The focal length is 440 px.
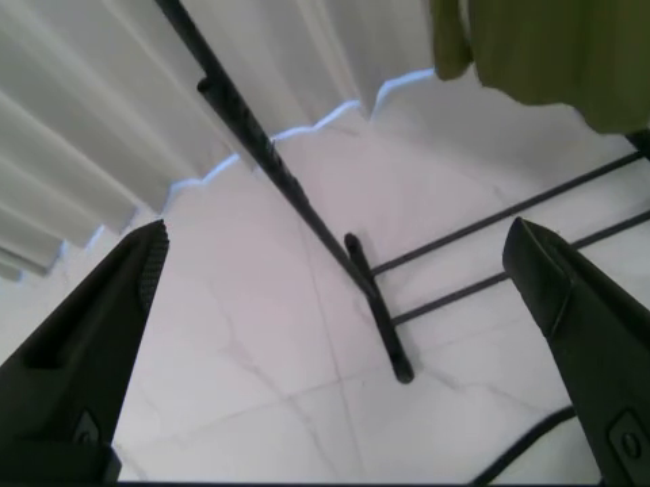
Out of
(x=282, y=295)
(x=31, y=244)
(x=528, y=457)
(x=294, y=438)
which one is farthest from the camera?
(x=31, y=244)

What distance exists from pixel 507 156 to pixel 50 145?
1.27m

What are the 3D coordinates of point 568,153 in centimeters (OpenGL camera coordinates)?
(59.9, 22.3, -112.2)

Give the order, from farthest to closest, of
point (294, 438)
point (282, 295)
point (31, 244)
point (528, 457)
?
1. point (31, 244)
2. point (282, 295)
3. point (294, 438)
4. point (528, 457)

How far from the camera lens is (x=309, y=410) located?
1.05m

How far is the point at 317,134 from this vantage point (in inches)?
57.00

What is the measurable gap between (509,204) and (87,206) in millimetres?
1278

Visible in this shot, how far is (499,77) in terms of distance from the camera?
2.416ft

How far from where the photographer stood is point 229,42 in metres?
1.16

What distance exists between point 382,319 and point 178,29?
784mm

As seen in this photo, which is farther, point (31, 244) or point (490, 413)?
point (31, 244)

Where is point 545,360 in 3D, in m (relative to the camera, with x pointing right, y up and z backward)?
(0.452, -0.242, -0.930)

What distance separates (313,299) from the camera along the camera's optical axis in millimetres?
1182

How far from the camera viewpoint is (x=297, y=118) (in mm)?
1436

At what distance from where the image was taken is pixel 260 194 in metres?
1.42

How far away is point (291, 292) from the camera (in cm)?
121.2

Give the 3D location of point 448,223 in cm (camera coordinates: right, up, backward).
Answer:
(31.3, 4.9, -114.5)

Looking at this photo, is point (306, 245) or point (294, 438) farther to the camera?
point (306, 245)

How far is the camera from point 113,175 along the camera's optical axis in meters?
1.34

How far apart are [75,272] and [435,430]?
1.32 m

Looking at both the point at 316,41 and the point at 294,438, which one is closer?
the point at 294,438

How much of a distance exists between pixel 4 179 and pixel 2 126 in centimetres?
20.4

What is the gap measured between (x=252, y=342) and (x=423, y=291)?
1.541 feet
